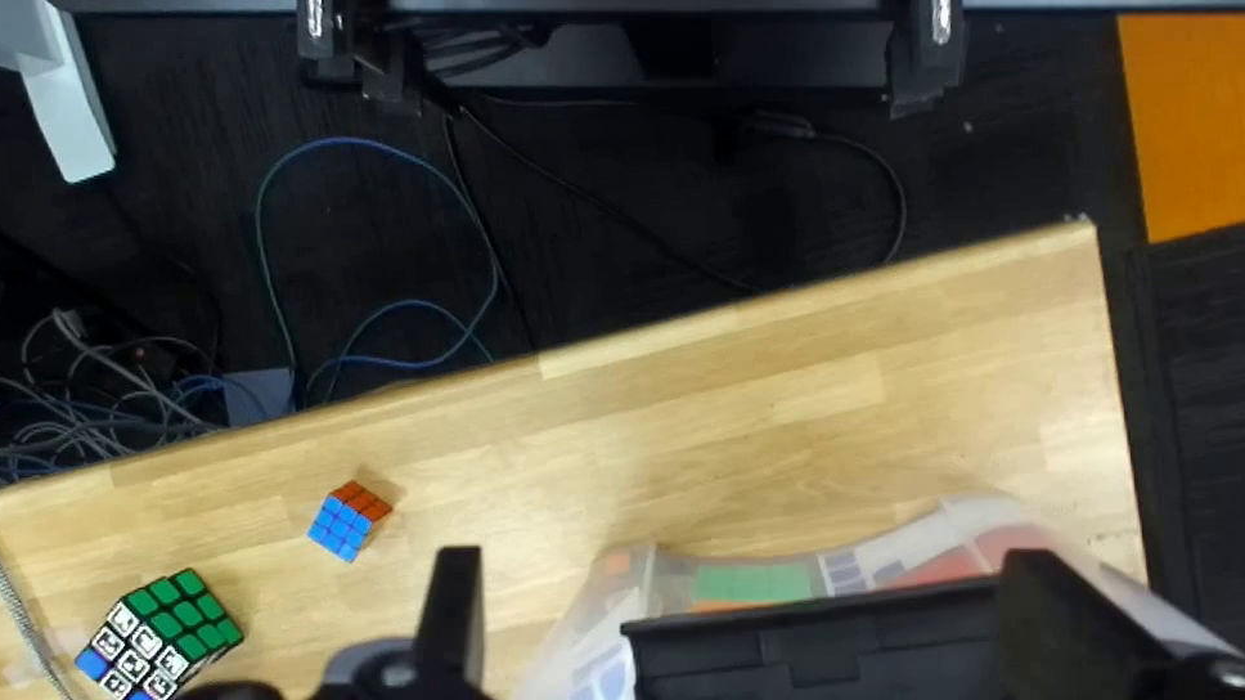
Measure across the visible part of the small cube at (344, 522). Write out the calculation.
Physical size ≈ 3.9 cm
Edges: (325, 548), (368, 491)
Apparent size = sqrt((368 - 325)^2 + (548 - 491)^2) = 71 px
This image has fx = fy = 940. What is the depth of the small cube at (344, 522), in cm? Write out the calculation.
Distance from the camera = focal length * physical size / apparent size = 940 * 3.9 / 71 = 51.6 cm
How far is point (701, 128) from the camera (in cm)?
121.4
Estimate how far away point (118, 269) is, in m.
1.313
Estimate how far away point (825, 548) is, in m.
0.503
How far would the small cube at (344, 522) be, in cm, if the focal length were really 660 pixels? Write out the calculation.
Distance from the camera = focal length * physical size / apparent size = 660 * 3.9 / 71 = 36.3 cm
